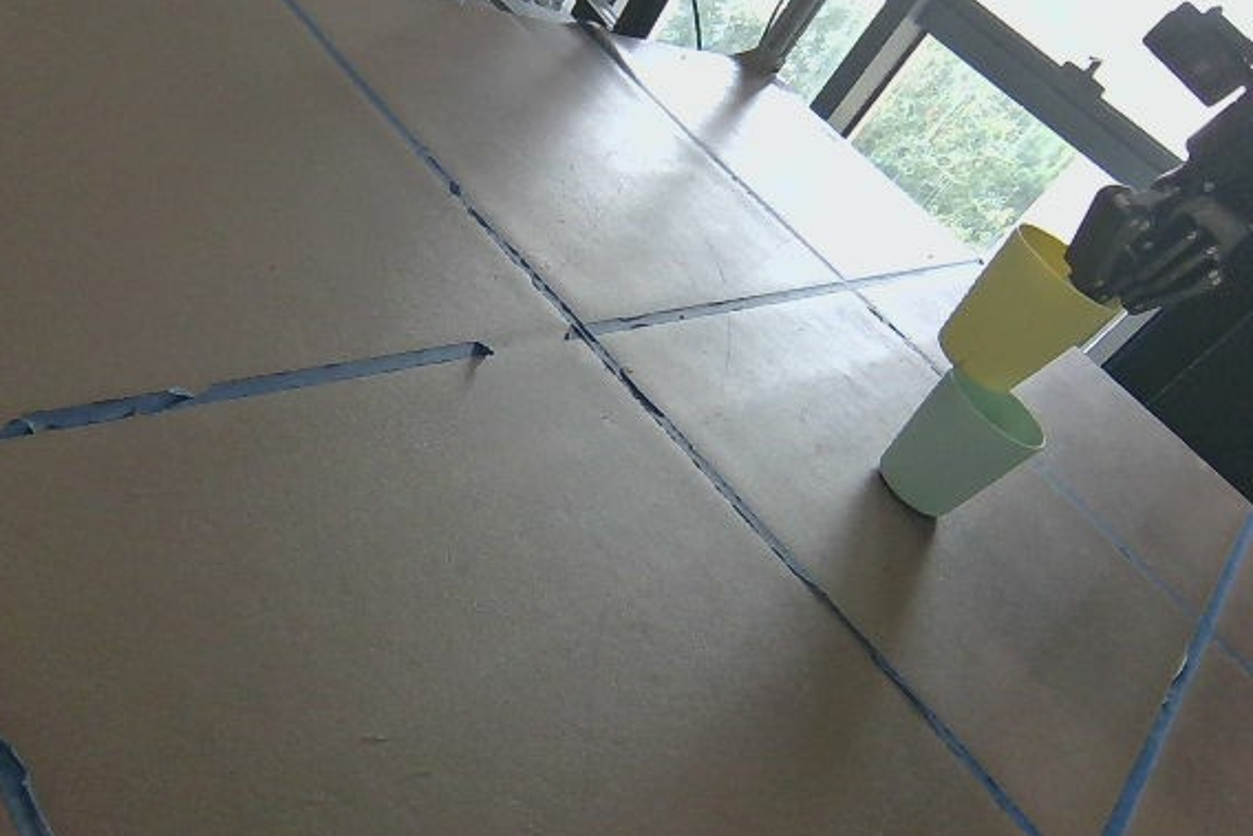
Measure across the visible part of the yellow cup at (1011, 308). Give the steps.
Actual span ≈ 6.4 cm
Edges: (982, 275), (1055, 357)
Span in the image = sqrt((1055 - 982)^2 + (357 - 275)^2) = 110 px
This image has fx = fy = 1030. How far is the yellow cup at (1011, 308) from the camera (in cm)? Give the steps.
Depth = focal length * actual span / span in the image = 1030 * 6.4 / 110 = 59.9 cm
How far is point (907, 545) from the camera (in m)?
0.64
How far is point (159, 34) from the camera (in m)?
0.62
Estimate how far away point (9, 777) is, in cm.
28.8
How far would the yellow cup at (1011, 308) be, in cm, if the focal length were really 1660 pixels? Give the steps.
Depth = focal length * actual span / span in the image = 1660 * 6.4 / 110 = 96.6 cm
